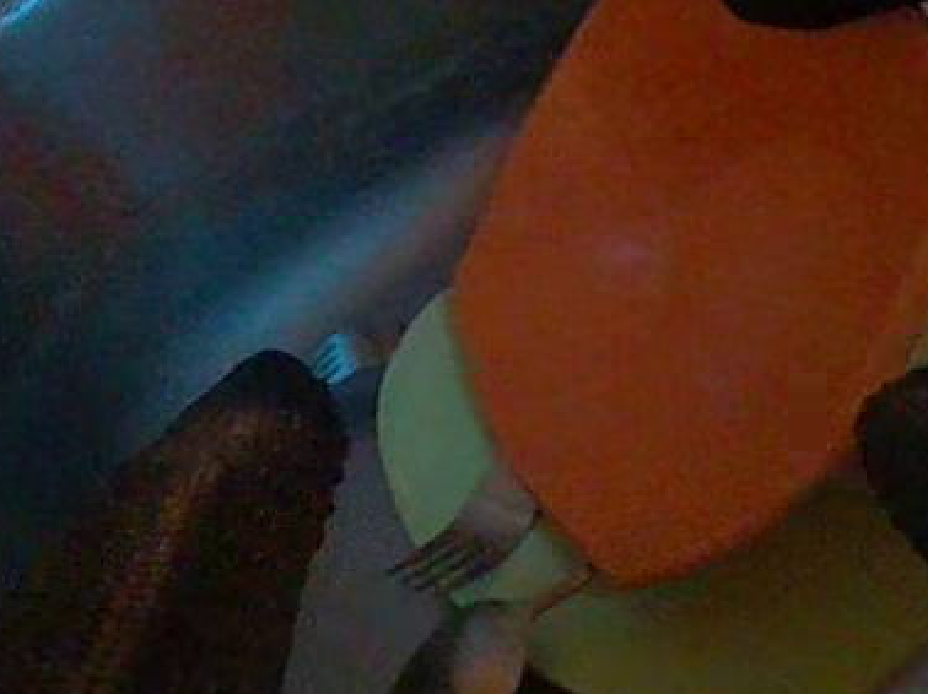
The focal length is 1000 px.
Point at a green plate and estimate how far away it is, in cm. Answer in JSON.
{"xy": [708, 670], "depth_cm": 29.0}
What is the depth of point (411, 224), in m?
0.457
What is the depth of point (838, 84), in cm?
26.6
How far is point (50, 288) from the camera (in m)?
0.352
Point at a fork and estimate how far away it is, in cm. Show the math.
Pixel: (494, 518)
Opposite edges: (422, 590), (523, 486)
Size in pixels = sqrt((523 - 422)**2 + (590 - 486)**2) = 145 px
Real size ~ 4.9 cm
Depth = focal length * real size / size in pixels = 1000 * 4.9 / 145 = 33.8 cm
